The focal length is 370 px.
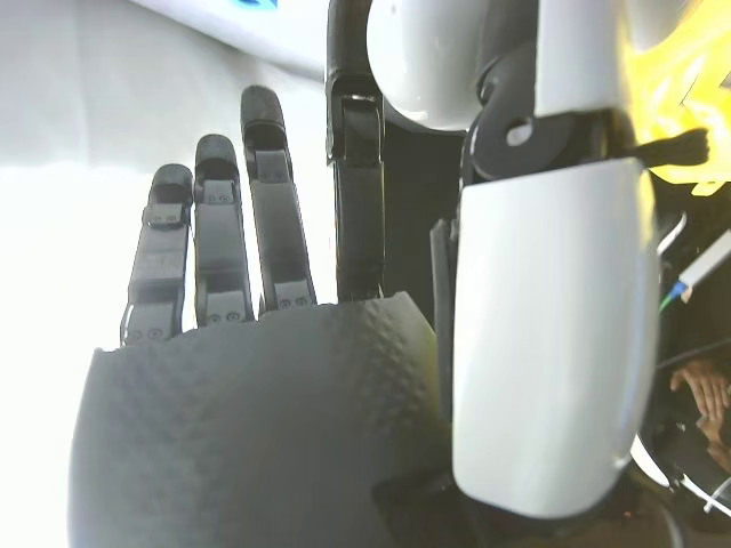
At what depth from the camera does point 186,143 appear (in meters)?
0.351
